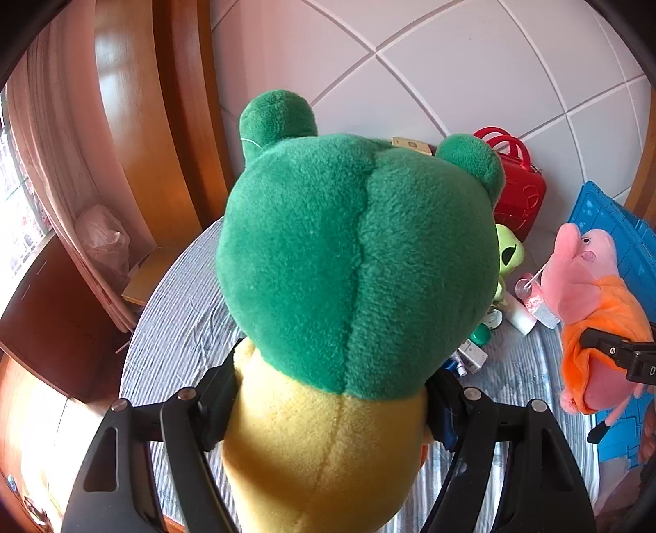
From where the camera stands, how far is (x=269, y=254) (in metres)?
0.06

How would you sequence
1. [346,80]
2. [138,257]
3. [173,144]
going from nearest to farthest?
[346,80], [173,144], [138,257]

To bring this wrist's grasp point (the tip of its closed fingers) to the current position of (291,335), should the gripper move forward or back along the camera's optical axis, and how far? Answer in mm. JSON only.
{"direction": "back", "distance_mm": 65}

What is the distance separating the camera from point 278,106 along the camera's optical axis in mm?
77

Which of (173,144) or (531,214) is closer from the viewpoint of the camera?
(531,214)

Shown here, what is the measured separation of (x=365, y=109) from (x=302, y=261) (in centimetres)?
67.6

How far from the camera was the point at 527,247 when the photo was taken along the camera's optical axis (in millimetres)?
581

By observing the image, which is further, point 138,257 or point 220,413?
point 138,257

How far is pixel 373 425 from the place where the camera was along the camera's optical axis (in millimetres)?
62

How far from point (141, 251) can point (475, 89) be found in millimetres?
1511

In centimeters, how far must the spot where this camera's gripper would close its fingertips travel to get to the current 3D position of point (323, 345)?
6.9

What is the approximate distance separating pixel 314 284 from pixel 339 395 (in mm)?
31

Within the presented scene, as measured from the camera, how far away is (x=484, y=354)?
14.00 inches

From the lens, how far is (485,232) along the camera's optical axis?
0.06 meters

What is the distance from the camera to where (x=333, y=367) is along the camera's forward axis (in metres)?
0.06

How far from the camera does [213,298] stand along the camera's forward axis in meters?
0.48

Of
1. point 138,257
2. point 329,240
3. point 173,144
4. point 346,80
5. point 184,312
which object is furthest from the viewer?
point 138,257

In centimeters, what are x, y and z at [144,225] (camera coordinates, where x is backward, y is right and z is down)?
(-94.4, -86.5, -24.7)

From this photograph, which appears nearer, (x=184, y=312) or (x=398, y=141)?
(x=184, y=312)

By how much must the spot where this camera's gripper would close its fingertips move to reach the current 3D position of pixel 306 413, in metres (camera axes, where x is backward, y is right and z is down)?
(0.067, -0.006, 0.003)

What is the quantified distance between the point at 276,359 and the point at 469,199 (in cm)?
7.3

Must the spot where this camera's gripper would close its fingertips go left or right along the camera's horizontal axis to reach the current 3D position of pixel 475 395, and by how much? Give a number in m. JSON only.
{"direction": "right", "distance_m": 0.052}

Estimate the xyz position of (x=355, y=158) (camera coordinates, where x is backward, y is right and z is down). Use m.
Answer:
(-0.061, 0.007, -0.031)

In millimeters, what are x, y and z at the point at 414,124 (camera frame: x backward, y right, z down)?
(-560, 235, -415)

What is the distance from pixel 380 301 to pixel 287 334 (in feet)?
0.09

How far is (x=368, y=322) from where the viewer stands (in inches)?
2.39

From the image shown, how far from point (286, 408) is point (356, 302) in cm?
3.8
